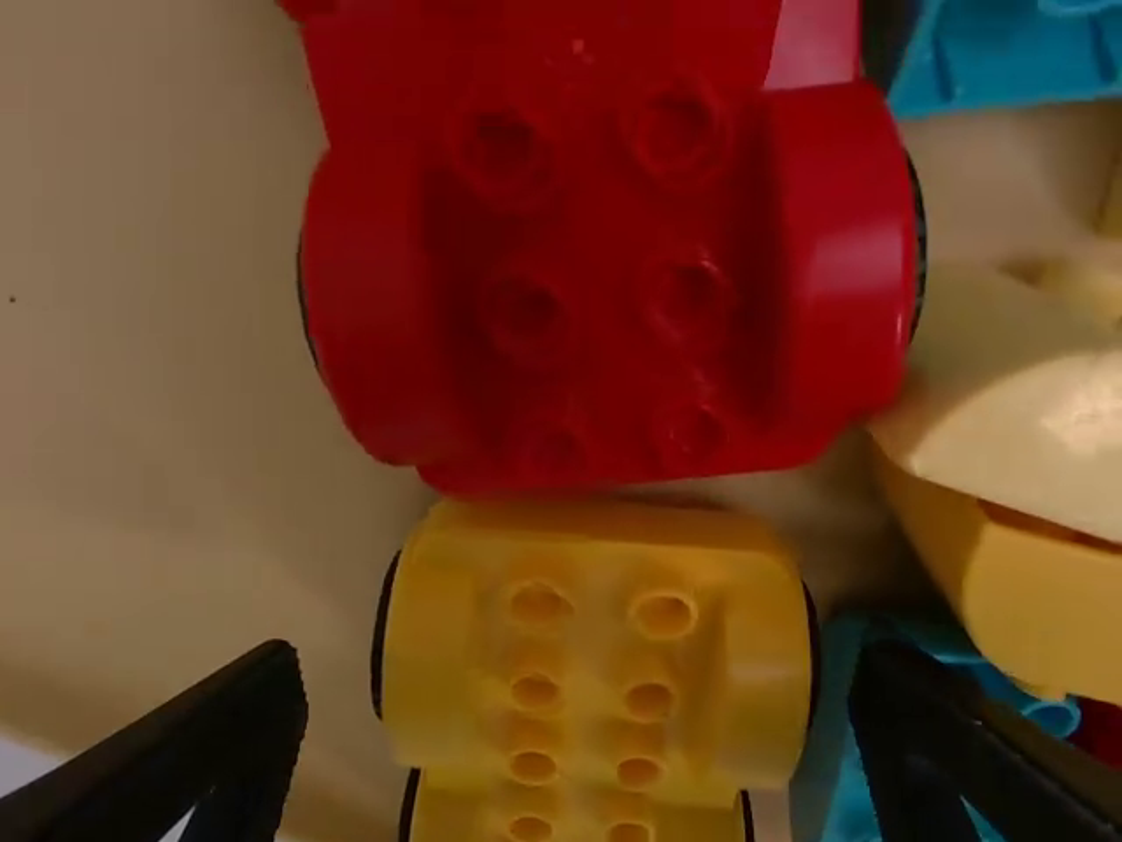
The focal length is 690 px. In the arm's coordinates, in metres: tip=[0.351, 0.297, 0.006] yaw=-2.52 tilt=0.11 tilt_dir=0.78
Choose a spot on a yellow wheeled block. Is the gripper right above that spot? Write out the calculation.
Yellow wheeled block: at (593, 641)
Going straight down, the gripper lands at: (579, 676)
Gap right in the image ~ 0.002 m
Gap up in the image ~ 0.008 m
Image right, in the arm's axes = (cos(yaw), sin(yaw)) = (cos(-2.52), sin(-2.52)) = (-0.813, -0.582)
Image up, in the arm's axes = (-sin(yaw), cos(yaw)) = (0.582, -0.813)
Move = gap right * image right + gap up * image up = 0.002 * (-0.813, -0.582) + 0.008 * (0.582, -0.813) = (0.003, -0.008) m
Target = tip + move = (0.351, 0.297) + (0.003, -0.008) = (0.354, 0.289) m
Distance to move = sqrt(0.003**2 + (-0.008)**2) = 0.009 m
Lined up (within 0.02 m)? 0.009 < 0.02, so yes
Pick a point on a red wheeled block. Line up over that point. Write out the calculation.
Red wheeled block: at (603, 290)
Going straight down, the gripper lands at: (579, 676)
Gap right in the image ~ 0.002 m
Gap up in the image ~ 0.055 m
Image right, in the arm's axes = (cos(yaw), sin(yaw)) = (cos(-2.52), sin(-2.52)) = (-0.813, -0.582)
Image up, in the arm's axes = (-sin(yaw), cos(yaw)) = (0.582, -0.813)
Move = gap right * image right + gap up * image up = 0.002 * (-0.813, -0.582) + 0.055 * (0.582, -0.813) = (0.030, -0.046) m
Target = tip + move = (0.351, 0.297) + (0.030, -0.046) = (0.381, 0.251) m
Distance to move = sqrt(0.030**2 + (-0.046)**2) = 0.055 m
Lined up to begin with (within 0.02 m)? 0.055 >= 0.02, so no
